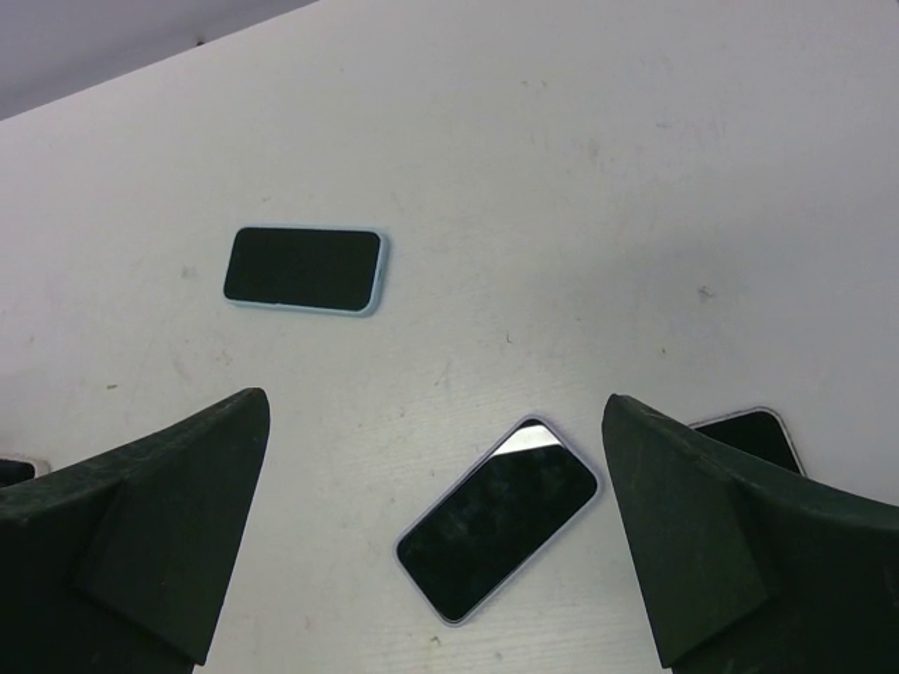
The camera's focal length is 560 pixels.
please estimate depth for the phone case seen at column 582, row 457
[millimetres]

about 389 millimetres

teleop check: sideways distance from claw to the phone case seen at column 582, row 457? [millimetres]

right 98 millimetres

